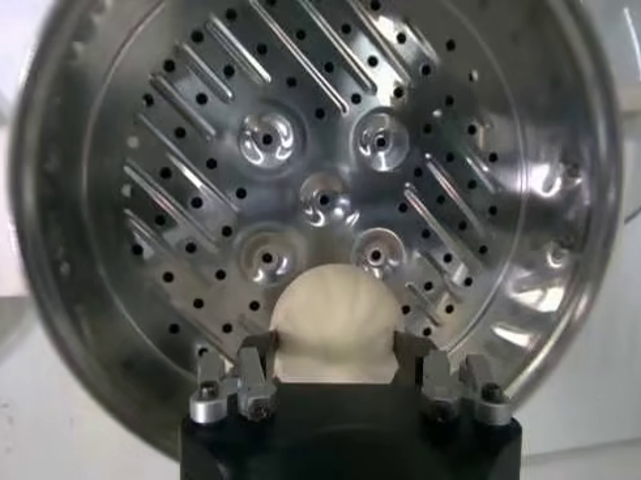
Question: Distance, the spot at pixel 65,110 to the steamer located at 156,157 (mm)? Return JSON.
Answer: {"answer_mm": 56}

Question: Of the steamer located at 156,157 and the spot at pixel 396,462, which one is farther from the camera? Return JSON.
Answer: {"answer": "steamer located at 156,157"}

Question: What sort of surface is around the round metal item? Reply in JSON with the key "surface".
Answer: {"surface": "white"}

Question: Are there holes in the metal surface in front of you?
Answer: Yes, the metal surface has many small holes in it.

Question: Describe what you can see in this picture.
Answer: A gripper is at a pale, rounded item above a shiny, round metal steamer pan with small holes and raised ridges.

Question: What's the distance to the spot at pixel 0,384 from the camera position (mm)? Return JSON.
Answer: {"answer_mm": 389}

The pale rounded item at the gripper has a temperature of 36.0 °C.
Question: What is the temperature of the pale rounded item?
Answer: The pale rounded item is at 36.0 °C.

